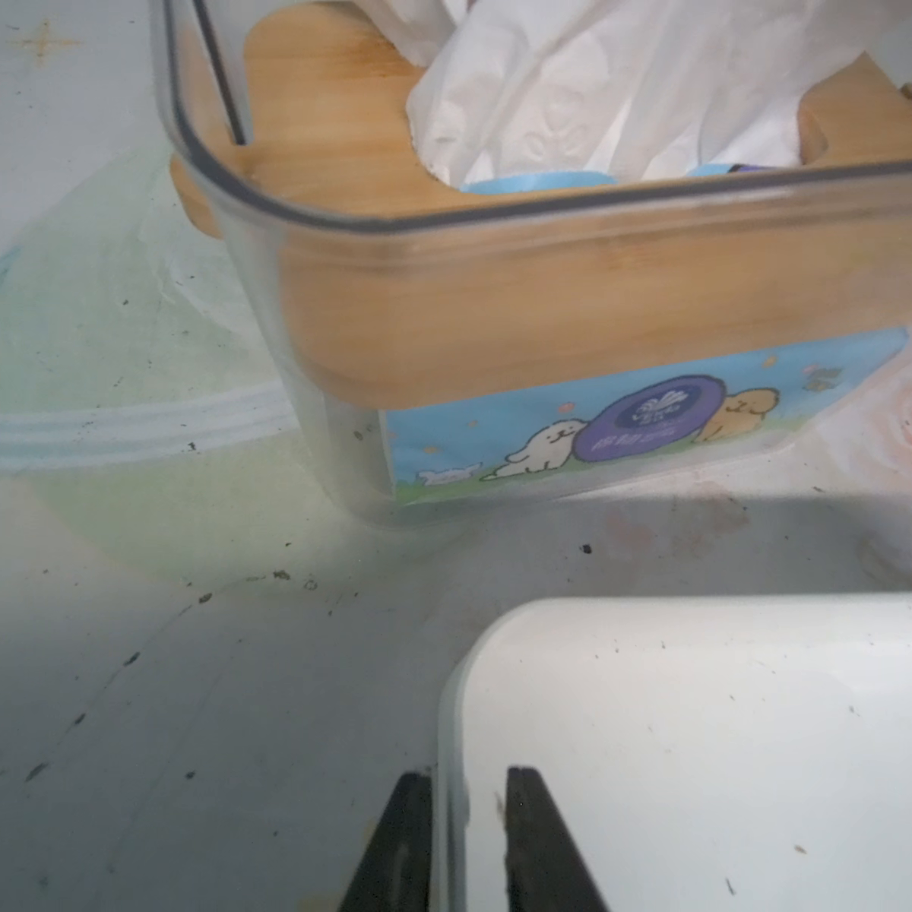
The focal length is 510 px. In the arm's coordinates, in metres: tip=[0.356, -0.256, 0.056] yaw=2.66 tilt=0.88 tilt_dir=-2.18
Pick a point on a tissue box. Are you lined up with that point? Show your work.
Tissue box: at (467, 321)
Spot straight below the gripper: (446, 761)
Gap right in the picture ~ -0.005 m (measured parallel to the ground, though from here the point appears right of the landing spot)
Gap up in the picture ~ 0.066 m
Picture right, in the arm's axes = (cos(yaw), sin(yaw)) = (cos(2.66), sin(2.66)) = (-0.886, 0.463)
Picture up, in the arm's axes = (-sin(yaw), cos(yaw)) = (-0.463, -0.886)
Move = gap right * picture right + gap up * picture up = -0.005 * (-0.886, 0.463) + 0.066 * (-0.463, -0.886) = (-0.026, -0.061) m
Goal = tip + move = (0.356, -0.256) + (-0.026, -0.061) = (0.330, -0.317) m
Length of the move = sqrt((-0.026)**2 + (-0.061)**2) = 0.066 m
Lined up (within 0.02 m)? 0.066 >= 0.02, so no
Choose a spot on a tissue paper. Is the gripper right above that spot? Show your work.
Tissue paper: at (634, 90)
Spot straight below the gripper: (446, 761)
Gap right in the picture ~ 0.025 m
Gap up in the picture ~ 0.114 m
Picture right, in the arm's axes = (cos(yaw), sin(yaw)) = (cos(2.66), sin(2.66)) = (-0.886, 0.463)
Picture up, in the arm's axes = (-sin(yaw), cos(yaw)) = (-0.463, -0.886)
Move = gap right * picture right + gap up * picture up = 0.025 * (-0.886, 0.463) + 0.114 * (-0.463, -0.886) = (-0.075, -0.089) m
Goal = tip + move = (0.356, -0.256) + (-0.075, -0.089) = (0.281, -0.345) m
Length of the move = sqrt((-0.075)**2 + (-0.089)**2) = 0.116 m
Lined up (within 0.02 m)? 0.116 >= 0.02, so no
